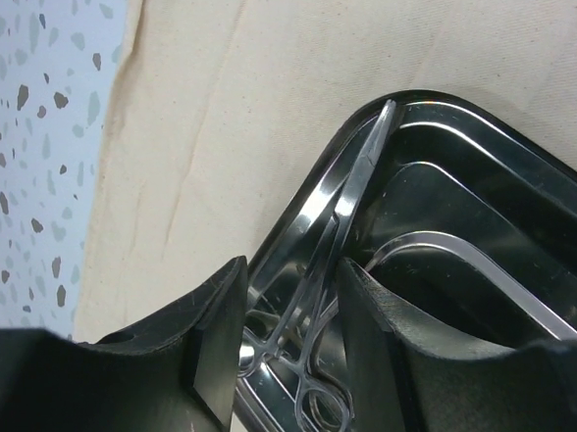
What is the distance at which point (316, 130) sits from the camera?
5.90 inches

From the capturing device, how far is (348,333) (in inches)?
4.66

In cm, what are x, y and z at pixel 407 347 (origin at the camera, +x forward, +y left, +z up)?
(6.2, -1.9, -2.1)

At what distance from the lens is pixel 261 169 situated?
168 mm

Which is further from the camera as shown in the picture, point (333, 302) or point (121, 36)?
point (121, 36)

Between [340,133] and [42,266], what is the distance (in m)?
0.283

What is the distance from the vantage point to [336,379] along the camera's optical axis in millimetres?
157

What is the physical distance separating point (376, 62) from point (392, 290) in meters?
0.081

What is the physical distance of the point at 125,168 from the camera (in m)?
0.225

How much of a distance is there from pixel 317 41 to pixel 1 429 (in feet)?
0.483

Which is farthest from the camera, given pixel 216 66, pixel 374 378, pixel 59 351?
pixel 216 66

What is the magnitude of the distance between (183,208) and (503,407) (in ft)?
0.592

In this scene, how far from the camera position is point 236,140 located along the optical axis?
0.575 ft

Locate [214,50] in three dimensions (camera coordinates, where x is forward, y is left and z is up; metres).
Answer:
(0.177, 0.034, 0.076)

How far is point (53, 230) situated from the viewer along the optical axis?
11.55 inches

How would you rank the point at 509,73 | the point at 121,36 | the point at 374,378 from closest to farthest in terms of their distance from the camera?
the point at 374,378, the point at 509,73, the point at 121,36

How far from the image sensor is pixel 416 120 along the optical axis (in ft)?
0.413

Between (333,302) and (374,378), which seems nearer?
(374,378)

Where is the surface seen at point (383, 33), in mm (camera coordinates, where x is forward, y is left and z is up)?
(133, -33, 63)

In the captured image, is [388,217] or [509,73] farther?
[388,217]

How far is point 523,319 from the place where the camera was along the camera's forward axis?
0.377ft

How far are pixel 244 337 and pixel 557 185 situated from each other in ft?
0.452

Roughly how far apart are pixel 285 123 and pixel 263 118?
0.039ft
